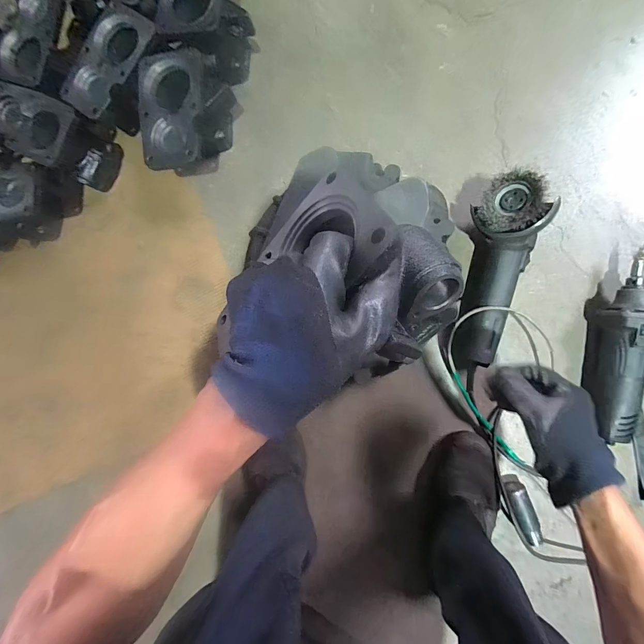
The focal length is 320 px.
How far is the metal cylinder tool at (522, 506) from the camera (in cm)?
51.8
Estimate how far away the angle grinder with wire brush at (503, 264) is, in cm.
48.9
